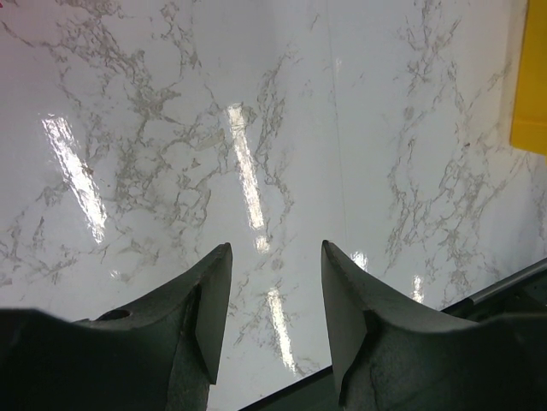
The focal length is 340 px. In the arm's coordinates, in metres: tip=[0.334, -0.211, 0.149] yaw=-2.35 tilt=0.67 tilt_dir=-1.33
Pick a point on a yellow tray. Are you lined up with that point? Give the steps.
Yellow tray: at (528, 130)
Going straight down, the gripper lands at: (211, 180)
Offset right in the picture ≈ 0.349 m
Offset up in the picture ≈ 0.026 m
Picture right, in the arm's axes = (cos(yaw), sin(yaw)) = (cos(-2.35), sin(-2.35)) = (-0.703, -0.711)
Picture up, in the arm's axes = (-sin(yaw), cos(yaw)) = (0.711, -0.703)
Move = offset right × picture right + offset up × picture up = 0.349 × (-0.703, -0.711) + 0.026 × (0.711, -0.703) = (-0.227, -0.266) m
Goal = tip + move = (0.334, -0.211) + (-0.227, -0.266) = (0.107, -0.477) m
Distance to move = √((-0.227)² + (-0.266)²) = 0.350 m
Lined up (within 0.02 m)? 0.350 ≥ 0.02, so no
